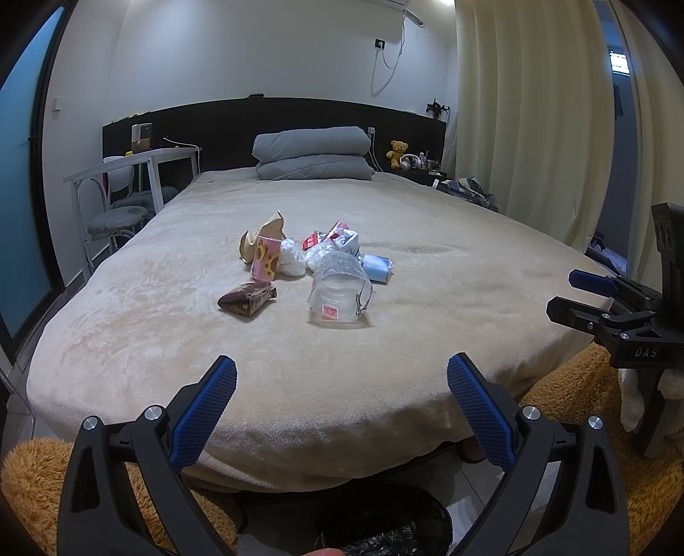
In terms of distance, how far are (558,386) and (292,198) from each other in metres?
0.89

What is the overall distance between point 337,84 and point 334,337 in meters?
2.21

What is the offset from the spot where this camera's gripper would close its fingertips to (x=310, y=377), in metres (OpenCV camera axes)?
(-0.032, 0.052, 0.108)

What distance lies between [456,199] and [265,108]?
1517 millimetres

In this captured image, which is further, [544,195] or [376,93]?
[376,93]

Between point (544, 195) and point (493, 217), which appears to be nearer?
point (493, 217)

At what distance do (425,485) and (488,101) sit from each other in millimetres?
2291

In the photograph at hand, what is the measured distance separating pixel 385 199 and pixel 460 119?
1.59 m

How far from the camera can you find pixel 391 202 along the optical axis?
2.770 ft

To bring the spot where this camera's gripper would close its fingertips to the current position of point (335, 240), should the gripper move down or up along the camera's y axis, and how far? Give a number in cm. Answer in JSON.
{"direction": "up", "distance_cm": 10.1}

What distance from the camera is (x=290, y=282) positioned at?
37.6 cm

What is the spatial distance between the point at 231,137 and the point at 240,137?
7.7cm

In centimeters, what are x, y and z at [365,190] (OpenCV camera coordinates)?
(8.8, -39.2, 104.3)

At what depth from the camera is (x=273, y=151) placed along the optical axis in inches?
51.07

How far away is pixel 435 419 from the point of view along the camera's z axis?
259mm

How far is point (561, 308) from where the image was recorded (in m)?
0.14

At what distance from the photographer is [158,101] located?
4.191 ft

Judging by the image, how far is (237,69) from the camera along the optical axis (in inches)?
54.76

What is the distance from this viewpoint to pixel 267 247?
14.00 inches

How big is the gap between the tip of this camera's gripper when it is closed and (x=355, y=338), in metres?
0.17

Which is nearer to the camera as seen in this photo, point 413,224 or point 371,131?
point 413,224

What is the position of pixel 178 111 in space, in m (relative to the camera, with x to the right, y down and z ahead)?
(-1.252, -1.309, 1.369)

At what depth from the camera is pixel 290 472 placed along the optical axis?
220 millimetres

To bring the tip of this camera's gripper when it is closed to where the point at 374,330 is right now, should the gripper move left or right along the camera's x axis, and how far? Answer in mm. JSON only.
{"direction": "right", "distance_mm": 36}

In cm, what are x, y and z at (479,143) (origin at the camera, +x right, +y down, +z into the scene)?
(103.9, -109.0, 162.7)

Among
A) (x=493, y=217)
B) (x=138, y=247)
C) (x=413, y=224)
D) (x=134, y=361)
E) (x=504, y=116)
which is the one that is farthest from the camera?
(x=504, y=116)

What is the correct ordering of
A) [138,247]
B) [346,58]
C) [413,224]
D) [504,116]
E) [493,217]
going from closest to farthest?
[138,247], [413,224], [493,217], [504,116], [346,58]
